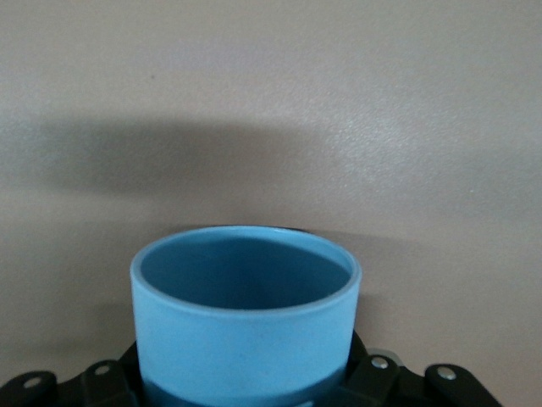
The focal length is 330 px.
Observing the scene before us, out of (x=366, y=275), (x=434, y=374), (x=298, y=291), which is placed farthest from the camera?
(x=366, y=275)

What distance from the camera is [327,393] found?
99 millimetres

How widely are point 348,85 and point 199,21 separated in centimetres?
7.2

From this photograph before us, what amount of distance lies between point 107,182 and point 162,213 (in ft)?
0.094

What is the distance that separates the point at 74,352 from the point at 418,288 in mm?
178

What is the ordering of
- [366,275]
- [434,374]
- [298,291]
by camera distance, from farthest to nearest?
[366,275] > [298,291] > [434,374]

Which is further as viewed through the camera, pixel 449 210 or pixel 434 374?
pixel 449 210

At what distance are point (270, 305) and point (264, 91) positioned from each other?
96 millimetres

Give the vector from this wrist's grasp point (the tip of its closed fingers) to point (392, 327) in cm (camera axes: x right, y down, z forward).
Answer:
(7.2, 0.4, 0.4)

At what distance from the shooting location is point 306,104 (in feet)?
0.490

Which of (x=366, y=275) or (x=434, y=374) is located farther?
(x=366, y=275)

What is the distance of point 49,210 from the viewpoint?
0.154 metres

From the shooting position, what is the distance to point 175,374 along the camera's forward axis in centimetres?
8.8

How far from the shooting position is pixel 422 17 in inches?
5.69

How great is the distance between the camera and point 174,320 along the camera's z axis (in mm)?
84

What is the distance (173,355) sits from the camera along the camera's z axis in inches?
3.44

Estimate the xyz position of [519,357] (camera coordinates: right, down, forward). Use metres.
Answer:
(0.131, 0.081, 0.173)

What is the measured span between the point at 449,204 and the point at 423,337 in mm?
71

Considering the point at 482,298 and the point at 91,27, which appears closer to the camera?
the point at 91,27

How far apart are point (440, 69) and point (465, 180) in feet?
0.175

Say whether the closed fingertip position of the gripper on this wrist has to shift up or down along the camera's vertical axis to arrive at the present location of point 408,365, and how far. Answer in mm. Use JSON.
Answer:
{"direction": "down", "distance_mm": 25}

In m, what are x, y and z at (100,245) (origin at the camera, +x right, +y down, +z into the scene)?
(-0.083, 0.020, 0.157)

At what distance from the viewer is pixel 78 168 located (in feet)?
0.496

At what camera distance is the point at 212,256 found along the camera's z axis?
13.9 centimetres

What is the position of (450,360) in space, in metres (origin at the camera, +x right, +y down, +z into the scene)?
(0.094, 0.083, 0.172)

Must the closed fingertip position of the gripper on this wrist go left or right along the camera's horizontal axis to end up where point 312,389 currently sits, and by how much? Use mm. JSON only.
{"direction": "right", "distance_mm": 22}

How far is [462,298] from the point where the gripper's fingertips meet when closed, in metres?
0.109
